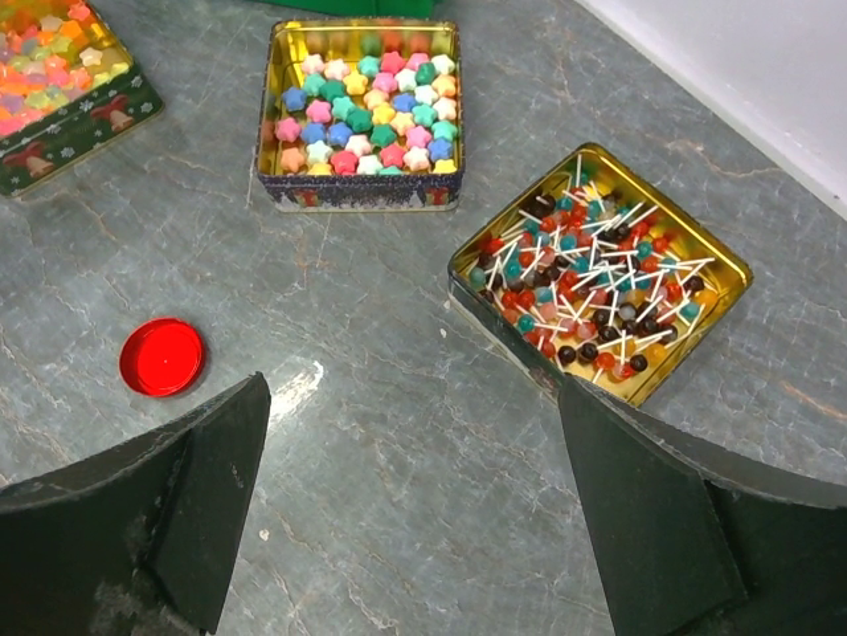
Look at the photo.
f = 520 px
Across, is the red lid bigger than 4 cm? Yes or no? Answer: yes
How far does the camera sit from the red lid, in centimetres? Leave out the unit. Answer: 41.8
